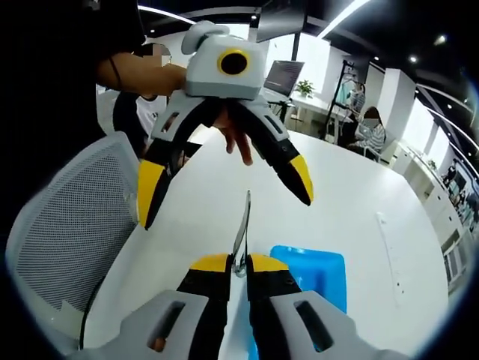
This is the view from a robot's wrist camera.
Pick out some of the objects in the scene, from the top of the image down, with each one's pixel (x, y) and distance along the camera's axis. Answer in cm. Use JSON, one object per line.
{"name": "computer monitor", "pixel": [281, 79], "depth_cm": 74.3}
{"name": "green potted plant", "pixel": [305, 88], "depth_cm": 243.0}
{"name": "white desk", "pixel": [315, 104], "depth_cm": 185.5}
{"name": "blue plastic tray", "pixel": [322, 272], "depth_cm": 21.0}

